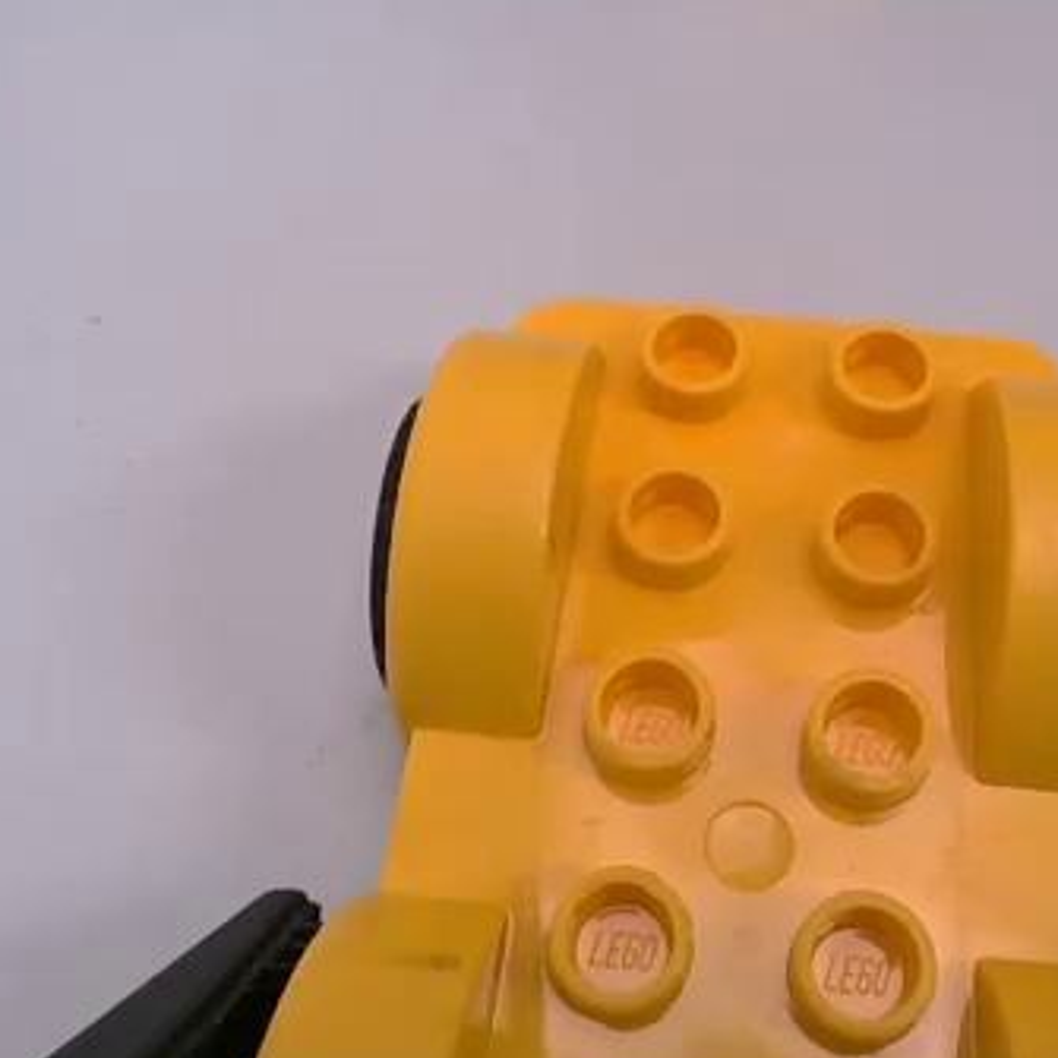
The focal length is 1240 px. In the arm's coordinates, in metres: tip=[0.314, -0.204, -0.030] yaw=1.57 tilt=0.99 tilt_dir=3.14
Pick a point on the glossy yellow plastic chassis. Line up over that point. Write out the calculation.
Glossy yellow plastic chassis: pixel (746, 759)
Where the gripper would land: (715, 952)
Offset right in the picture ≈ 0.002 m
Offset up in the picture ≈ 0.010 m
Picture right, in the arm's axes = (cos(yaw), sin(yaw)) = (cos(1.57), sin(1.57)) = (0.001, 1.000)
Picture up, in the arm's axes = (-sin(yaw), cos(yaw)) = (-1.000, 0.001)
Move = offset right × picture right + offset up × picture up = 0.002 × (0.001, 1.000) + 0.010 × (-1.000, 0.001) = (-0.010, 0.002) m
Target = tip + move = (0.314, -0.204) + (-0.010, 0.002) = (0.304, -0.202) m
Length of the move = √((-0.010)² + 0.002²) = 0.010 m
Lined up to begin with (within 0.02 m)? 0.010 < 0.02, so yes
